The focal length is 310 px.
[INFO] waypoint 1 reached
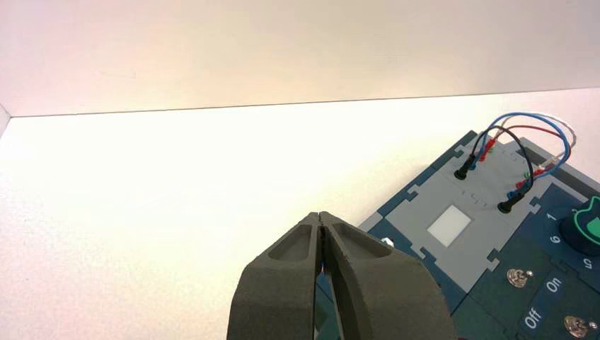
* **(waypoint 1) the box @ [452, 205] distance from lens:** 33 cm
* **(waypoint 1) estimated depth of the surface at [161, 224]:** 38 cm
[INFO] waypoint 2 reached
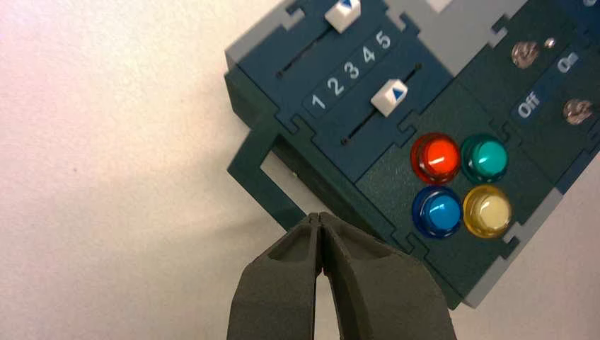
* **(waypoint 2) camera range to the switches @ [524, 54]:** 21 cm
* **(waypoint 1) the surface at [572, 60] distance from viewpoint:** 57 cm
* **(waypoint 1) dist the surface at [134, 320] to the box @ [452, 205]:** 36 cm
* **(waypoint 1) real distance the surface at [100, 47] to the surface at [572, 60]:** 80 cm
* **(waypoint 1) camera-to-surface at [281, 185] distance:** 43 cm
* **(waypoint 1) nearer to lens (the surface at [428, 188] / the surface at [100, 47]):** the surface at [428, 188]
